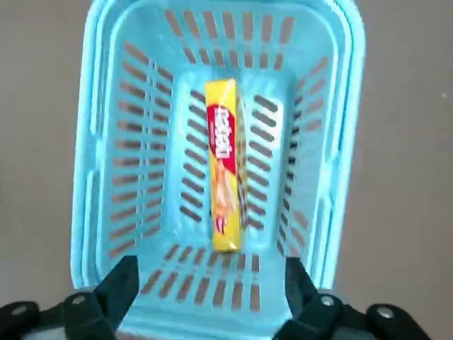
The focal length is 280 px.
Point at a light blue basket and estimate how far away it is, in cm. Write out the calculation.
Location: (106, 142)
Endpoints: (75, 161), (349, 174)
Apparent size = √((349 - 75)² + (174 - 161)²) = 274 px
Real size ≈ 23.5 cm
Distance = focal length · real size / apparent size = 280 · 23.5 / 274 = 24.0 cm
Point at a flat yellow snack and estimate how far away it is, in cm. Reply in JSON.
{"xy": [223, 173], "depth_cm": 31.2}
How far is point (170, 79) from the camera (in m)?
0.38
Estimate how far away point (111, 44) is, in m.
0.25
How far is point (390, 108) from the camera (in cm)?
38.1
